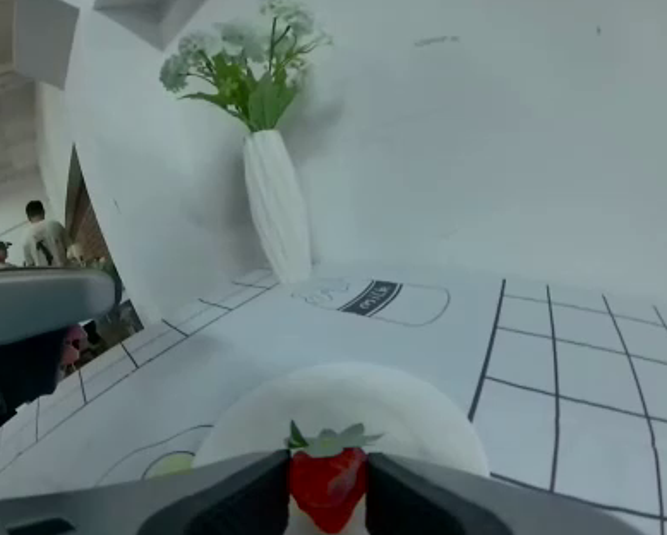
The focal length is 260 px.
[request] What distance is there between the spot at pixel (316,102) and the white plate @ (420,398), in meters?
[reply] 0.390 meters
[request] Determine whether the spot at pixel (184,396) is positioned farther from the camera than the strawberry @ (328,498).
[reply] Yes
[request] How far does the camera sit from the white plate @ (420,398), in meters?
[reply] 0.136 meters
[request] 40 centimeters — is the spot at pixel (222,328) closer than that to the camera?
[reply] Yes
